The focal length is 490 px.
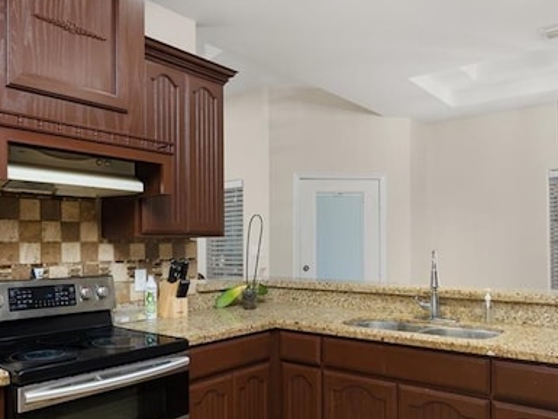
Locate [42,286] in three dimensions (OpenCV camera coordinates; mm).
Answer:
(-1054, 342, 2115)

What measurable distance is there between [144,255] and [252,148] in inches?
126

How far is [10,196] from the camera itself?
84.2 inches

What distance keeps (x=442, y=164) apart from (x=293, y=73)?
2455 millimetres

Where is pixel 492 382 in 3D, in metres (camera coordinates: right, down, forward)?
(0.83, 0.68, 1.95)

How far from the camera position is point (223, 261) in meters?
6.01

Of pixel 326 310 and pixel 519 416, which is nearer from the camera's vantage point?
pixel 519 416

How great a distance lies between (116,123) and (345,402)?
1.66 meters

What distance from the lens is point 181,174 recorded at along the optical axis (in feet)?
8.58

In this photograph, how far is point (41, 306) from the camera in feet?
6.82

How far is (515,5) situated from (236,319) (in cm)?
245

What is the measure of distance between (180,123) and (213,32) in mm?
983

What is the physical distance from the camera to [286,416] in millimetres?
2511

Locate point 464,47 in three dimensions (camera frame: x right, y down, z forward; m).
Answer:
(1.31, -1.15, 3.72)

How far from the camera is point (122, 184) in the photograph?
215 cm

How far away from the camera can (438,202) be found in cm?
578

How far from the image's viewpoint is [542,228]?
509 cm

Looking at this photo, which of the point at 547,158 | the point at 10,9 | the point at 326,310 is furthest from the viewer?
the point at 547,158

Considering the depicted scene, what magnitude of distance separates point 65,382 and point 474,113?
16.5 ft

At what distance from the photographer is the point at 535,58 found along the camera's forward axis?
4654 millimetres

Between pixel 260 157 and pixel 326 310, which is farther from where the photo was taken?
pixel 260 157

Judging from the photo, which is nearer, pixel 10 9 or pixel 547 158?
pixel 10 9

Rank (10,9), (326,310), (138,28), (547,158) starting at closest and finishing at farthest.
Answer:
(10,9) → (138,28) → (326,310) → (547,158)
